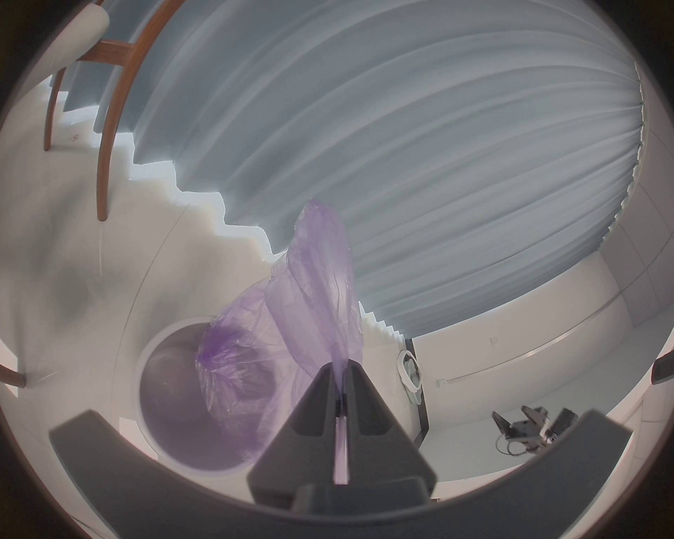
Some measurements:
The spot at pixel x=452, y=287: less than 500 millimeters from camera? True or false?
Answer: false
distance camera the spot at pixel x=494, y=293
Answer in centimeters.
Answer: 124.0 centimeters
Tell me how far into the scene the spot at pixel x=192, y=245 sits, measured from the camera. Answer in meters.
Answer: 0.445 meters
